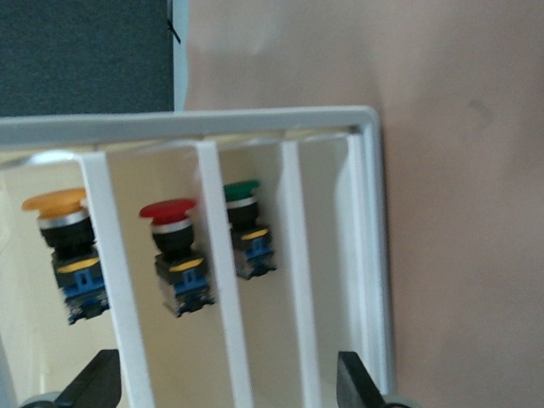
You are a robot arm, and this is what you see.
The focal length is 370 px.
Prompt: What translation of the gripper, in its own frame, lands the fingertips on the red button at (169, 211) (centimetres)?
Response: Move 4.4 centimeters left, 6.9 centimeters up and 8.4 centimeters forward.

